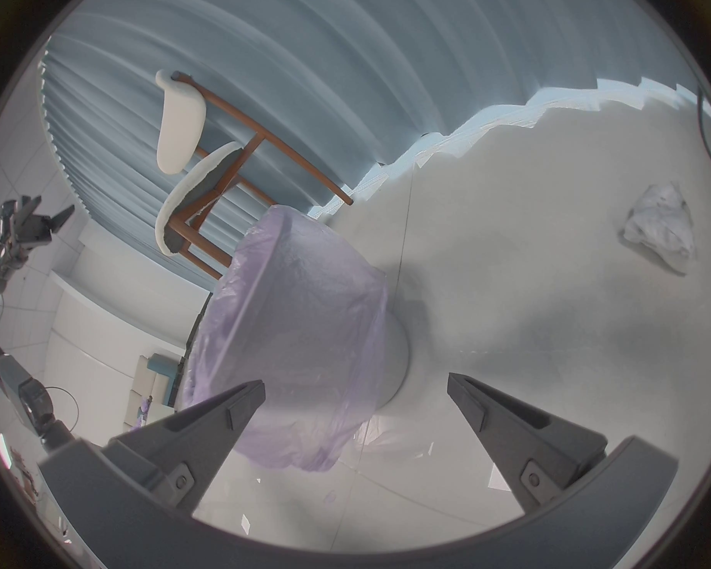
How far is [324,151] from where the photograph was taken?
1.885ft

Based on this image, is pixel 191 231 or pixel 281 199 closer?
pixel 191 231

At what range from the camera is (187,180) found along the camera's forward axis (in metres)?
0.329

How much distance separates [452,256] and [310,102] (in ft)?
2.037

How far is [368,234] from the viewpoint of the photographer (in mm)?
520

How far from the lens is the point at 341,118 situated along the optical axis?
1.695ft

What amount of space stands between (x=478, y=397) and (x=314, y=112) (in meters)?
0.747

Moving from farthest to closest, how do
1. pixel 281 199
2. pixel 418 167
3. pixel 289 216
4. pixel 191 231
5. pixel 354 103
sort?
pixel 281 199
pixel 418 167
pixel 354 103
pixel 191 231
pixel 289 216

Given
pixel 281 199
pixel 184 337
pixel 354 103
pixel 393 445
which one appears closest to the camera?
pixel 393 445

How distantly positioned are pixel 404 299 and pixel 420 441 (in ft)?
0.716

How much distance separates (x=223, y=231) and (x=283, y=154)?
0.791 metres

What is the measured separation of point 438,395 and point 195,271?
3154mm

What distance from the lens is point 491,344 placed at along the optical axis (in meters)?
0.209

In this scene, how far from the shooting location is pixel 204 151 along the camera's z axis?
1.945 ft

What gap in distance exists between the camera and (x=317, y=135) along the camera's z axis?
541 mm

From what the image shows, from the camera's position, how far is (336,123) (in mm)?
536

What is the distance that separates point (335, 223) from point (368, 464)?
2.268 feet

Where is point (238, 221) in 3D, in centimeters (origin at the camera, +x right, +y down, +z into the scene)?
(-67.2, -36.4, 101.5)

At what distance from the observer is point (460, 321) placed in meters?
0.251

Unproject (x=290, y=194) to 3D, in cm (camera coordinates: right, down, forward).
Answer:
(-29.5, -40.9, 83.6)

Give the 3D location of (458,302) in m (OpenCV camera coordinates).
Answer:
(0.148, 0.025, 0.267)

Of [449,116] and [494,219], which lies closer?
[494,219]

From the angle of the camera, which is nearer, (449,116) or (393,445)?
(393,445)
